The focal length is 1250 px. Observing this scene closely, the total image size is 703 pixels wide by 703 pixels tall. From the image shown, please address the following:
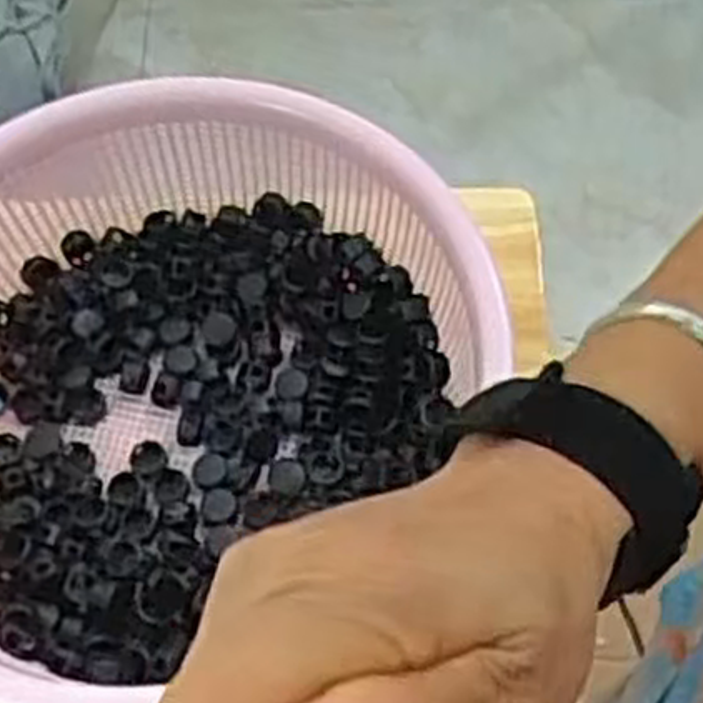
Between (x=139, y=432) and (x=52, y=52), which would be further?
(x=52, y=52)

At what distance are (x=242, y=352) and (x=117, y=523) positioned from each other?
0.100m

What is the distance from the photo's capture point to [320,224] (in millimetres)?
613

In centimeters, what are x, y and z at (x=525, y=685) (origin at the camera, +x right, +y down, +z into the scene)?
(3.4, 6.4, 24.8)

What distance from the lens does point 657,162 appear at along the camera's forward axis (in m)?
1.668

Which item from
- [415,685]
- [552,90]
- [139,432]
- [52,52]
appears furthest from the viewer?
[552,90]

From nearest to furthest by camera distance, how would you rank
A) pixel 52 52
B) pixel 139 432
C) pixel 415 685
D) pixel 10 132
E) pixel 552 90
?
pixel 415 685 → pixel 10 132 → pixel 139 432 → pixel 52 52 → pixel 552 90

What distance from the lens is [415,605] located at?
0.786ft

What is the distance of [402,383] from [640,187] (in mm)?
1156

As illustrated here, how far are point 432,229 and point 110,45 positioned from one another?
3.867 ft

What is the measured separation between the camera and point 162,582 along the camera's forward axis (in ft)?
1.811

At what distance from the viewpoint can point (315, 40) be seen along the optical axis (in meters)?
1.700

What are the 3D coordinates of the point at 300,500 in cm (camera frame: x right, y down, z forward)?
(-2.3, 6.6, 57.0)

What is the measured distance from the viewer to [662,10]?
1799 mm

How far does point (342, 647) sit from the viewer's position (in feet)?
0.770

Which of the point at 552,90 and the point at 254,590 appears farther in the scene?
the point at 552,90

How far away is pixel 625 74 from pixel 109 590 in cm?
138.4

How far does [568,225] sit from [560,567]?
52.51 inches

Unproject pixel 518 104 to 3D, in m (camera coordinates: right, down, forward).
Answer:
(0.234, -0.346, 1.717)

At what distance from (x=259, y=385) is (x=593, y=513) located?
332 millimetres

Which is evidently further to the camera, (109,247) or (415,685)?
(109,247)

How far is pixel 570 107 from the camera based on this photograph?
1.712m

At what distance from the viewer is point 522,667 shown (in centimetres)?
24.7
